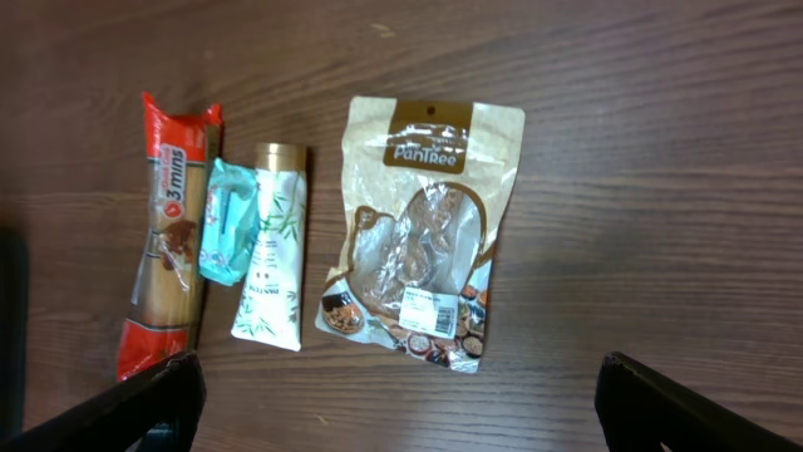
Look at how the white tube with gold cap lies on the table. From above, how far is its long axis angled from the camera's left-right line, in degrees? 83
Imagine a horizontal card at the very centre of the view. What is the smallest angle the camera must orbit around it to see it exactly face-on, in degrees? 19
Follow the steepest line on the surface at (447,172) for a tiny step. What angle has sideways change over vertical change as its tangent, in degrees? 72
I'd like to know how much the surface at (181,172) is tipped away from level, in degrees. 58
